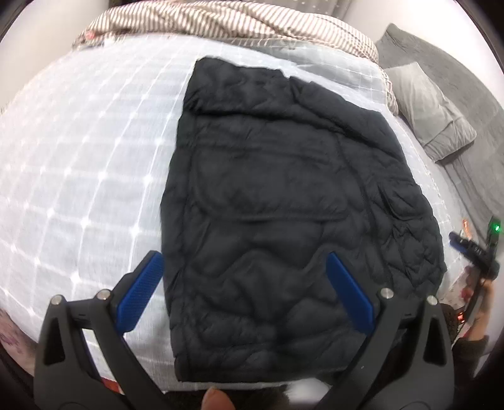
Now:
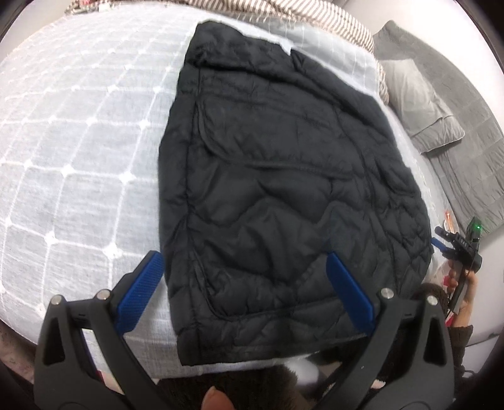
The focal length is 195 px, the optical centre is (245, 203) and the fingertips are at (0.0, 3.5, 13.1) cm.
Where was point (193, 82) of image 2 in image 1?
[189, 134]
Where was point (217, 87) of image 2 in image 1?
[212, 137]
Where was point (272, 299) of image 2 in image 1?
[255, 336]
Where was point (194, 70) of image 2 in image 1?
[191, 119]
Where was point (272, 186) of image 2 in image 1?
[257, 239]
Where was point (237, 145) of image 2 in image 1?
[228, 200]
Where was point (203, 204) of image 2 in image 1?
[196, 258]
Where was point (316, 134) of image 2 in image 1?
[308, 177]
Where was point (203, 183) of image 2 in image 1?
[197, 240]
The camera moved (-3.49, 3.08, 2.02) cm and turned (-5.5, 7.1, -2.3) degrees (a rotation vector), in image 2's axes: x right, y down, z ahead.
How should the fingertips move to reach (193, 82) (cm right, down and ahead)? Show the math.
Match in image 1: (189, 134)
Lens distortion: too large to triangulate
Depth by eye ≈ 20.4 cm
Right of the camera ≈ -6.5 cm
Down from the camera ≈ -15.2 cm
From the fingertips = (right, down, depth) − fingertips = (-6.5, -15.2, 20.4) − (0.0, 3.5, 13.1) = (-6.5, -18.7, 7.3) cm
Between the fingers? no
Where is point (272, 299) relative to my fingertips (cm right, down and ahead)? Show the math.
Match in image 1: (255, 336)
Lens distortion: noticeable, but triangulation still works here
With the camera's turn undone = (255, 336) rotated by (5.5, -7.1, 2.3) degrees = (226, 310)
Parallax in x = 226 − 272 = -46 px
Pixels from centre = 226 − 245 = -19 px
Depth = (focal length × move right − pixels from centre × move ahead) ÷ parallax = (195 × (-3.49) − (-19) × 2.02) ÷ (-46) = (-680.55 − (-38.38)) ÷ (-46) = -642.17 ÷ (-46) = 14.0 cm
Right of the camera ≈ 2.2 cm
Down from the camera ≈ 7.6 cm
From the fingertips = (right, down, depth) − fingertips = (2.2, 7.6, 14.0) − (0.0, 3.5, 13.1) = (2.2, 4.1, 0.9) cm
Between the fingers? no
